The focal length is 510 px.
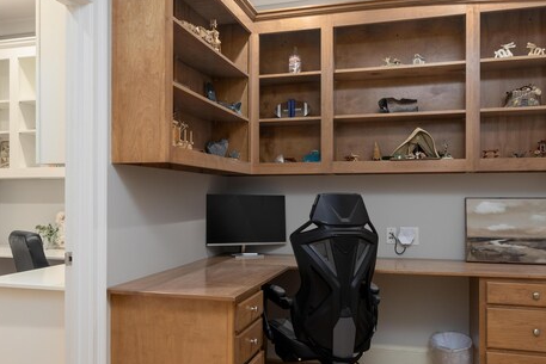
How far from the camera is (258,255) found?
3.68m

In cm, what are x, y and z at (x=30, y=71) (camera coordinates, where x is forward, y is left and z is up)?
(404, 197, 90)

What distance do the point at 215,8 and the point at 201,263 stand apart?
1.60 meters

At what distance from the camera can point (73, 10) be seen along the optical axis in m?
2.21

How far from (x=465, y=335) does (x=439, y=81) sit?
1757mm

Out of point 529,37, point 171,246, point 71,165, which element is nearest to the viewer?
point 71,165

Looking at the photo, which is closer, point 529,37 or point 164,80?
point 164,80

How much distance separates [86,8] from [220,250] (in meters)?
2.05

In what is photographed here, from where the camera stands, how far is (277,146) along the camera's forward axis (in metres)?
3.94

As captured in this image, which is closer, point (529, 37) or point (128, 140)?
point (128, 140)

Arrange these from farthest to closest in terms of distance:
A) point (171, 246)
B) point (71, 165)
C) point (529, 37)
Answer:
point (529, 37), point (171, 246), point (71, 165)

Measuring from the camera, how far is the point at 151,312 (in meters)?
2.25

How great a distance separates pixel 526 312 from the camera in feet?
9.45

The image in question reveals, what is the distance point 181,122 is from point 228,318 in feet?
4.61

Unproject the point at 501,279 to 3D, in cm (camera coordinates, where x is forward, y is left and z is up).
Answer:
(293, -128, -55)

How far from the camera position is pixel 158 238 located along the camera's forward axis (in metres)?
2.78

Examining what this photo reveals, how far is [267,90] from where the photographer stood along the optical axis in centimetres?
395

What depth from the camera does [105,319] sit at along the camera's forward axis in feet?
7.39

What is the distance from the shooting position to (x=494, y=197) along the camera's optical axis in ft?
11.6

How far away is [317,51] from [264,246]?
4.97 feet

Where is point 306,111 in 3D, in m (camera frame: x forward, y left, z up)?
(3.76, -0.24, 0.51)

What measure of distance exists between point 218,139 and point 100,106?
4.75ft

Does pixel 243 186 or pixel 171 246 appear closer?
pixel 171 246
